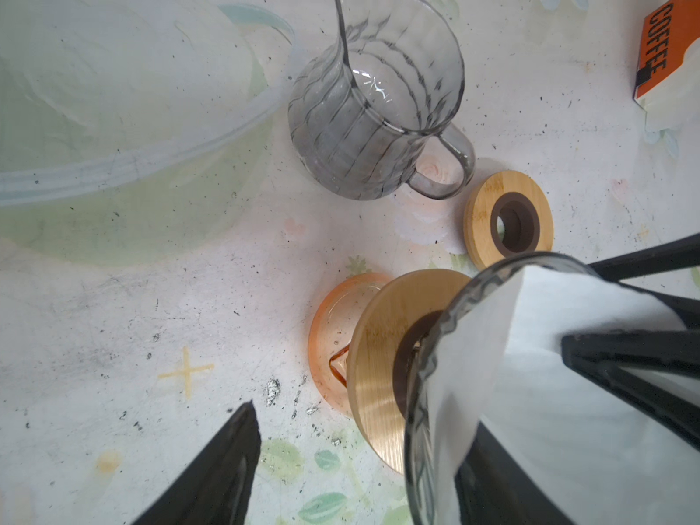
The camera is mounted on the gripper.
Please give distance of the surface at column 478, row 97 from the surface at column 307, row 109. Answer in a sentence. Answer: That's roughly 20.0 cm.
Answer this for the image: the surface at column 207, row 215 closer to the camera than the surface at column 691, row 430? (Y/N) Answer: N.
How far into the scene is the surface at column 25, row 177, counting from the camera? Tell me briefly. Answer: About 18.0 cm from the camera.
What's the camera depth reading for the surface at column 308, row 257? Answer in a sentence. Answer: The depth is 23.4 cm.
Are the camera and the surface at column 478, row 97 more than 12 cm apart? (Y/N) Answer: Y.
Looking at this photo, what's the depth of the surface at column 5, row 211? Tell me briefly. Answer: About 17.7 cm from the camera.
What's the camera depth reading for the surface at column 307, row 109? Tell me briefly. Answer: 19.3 cm.
